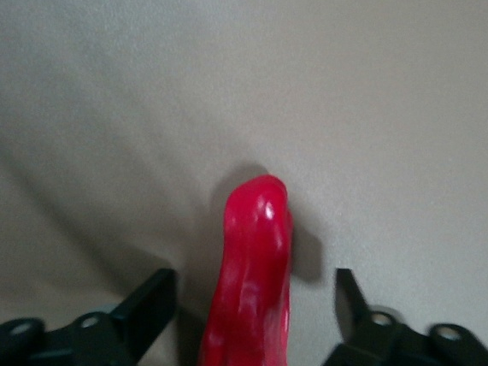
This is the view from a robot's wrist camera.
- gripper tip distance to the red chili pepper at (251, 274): 4.4 cm
